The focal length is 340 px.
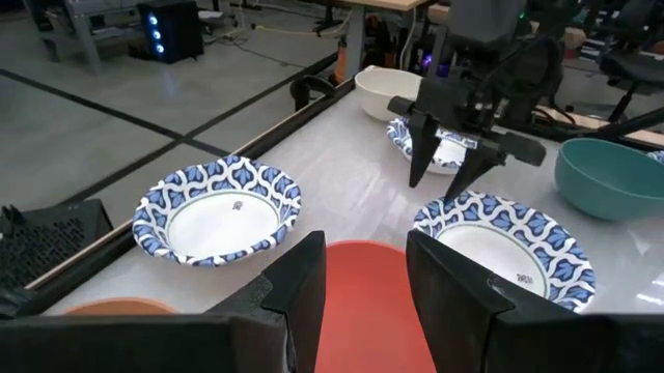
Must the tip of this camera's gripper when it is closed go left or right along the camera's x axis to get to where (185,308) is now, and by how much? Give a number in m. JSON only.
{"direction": "left", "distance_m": 0.154}

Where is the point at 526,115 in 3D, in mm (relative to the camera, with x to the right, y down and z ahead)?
(384, -148, 670)

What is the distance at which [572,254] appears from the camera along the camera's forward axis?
1.179 ft

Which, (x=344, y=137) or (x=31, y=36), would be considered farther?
(x=31, y=36)

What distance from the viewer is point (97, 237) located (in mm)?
676

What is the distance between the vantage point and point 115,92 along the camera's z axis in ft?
7.56

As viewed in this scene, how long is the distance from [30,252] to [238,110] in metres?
1.75

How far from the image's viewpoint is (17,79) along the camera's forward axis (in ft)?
7.76

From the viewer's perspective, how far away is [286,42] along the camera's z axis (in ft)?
11.64

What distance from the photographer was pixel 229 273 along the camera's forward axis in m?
0.36

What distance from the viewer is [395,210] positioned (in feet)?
1.52

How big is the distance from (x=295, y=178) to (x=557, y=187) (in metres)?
0.39

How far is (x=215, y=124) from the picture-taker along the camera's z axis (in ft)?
6.78

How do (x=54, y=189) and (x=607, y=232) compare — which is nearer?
(x=607, y=232)

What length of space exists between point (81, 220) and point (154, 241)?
521mm

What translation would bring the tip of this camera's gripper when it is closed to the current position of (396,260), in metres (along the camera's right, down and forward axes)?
(0.043, 0.042, 0.178)

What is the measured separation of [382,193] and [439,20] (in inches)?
72.35

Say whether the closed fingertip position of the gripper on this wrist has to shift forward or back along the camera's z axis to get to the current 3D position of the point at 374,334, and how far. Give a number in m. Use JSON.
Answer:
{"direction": "forward", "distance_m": 0.181}

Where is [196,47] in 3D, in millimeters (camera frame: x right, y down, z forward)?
(-1242, -1274, 2987)

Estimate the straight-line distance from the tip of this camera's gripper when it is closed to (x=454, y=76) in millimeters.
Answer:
283

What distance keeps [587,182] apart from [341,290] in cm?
35.8

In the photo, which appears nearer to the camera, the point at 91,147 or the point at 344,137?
the point at 344,137

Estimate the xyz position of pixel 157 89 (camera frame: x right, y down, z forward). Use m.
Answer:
(-1.285, -0.719, 2.406)

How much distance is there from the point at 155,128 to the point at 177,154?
1.135 ft

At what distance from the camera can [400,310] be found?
0.29 metres

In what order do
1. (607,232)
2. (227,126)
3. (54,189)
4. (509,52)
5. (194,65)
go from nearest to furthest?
(509,52) → (607,232) → (54,189) → (227,126) → (194,65)

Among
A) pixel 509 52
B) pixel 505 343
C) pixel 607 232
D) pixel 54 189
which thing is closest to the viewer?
pixel 505 343
